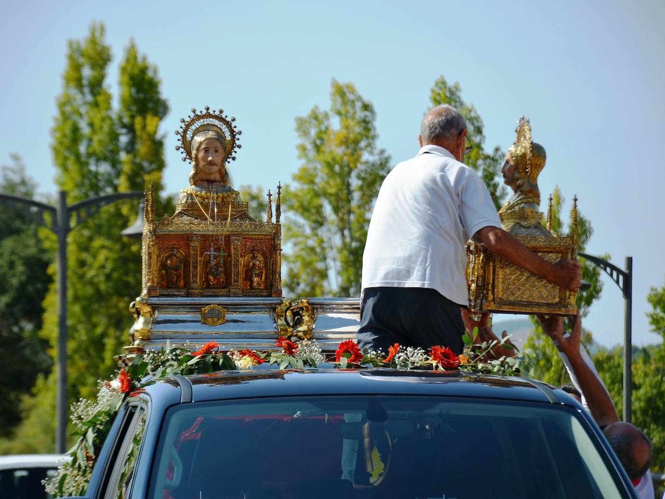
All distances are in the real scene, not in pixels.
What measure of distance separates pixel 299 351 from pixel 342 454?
3.66 m

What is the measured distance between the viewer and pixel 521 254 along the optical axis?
12313 mm

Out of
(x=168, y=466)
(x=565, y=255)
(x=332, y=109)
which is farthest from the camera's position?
(x=332, y=109)

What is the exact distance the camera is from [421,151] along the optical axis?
1288cm

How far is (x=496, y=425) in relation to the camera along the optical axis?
280 inches

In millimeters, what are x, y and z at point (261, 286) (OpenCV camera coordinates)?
(-605, 314, 20015)

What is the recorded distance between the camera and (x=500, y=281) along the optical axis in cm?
1340

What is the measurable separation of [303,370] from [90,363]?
194 ft

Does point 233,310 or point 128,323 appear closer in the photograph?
point 233,310

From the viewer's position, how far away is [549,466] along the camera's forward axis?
23.4ft

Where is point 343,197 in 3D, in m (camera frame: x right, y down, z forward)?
(0.20, -0.93, 42.28)

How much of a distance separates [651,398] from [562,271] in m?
20.0

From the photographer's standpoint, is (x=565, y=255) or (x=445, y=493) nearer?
(x=445, y=493)

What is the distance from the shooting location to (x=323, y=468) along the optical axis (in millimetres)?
6957

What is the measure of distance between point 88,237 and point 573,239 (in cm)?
5353

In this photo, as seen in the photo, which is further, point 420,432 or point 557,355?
point 557,355

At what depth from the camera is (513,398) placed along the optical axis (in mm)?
7074

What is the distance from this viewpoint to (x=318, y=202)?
42.1m

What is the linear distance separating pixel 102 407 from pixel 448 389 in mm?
4161

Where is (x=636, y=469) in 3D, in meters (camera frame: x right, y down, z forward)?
(1.36, 0.98, 10.57)

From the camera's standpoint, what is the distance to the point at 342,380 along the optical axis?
7188mm

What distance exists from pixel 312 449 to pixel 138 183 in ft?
192

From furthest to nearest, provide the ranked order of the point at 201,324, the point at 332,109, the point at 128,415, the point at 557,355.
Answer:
1. the point at 332,109
2. the point at 557,355
3. the point at 201,324
4. the point at 128,415
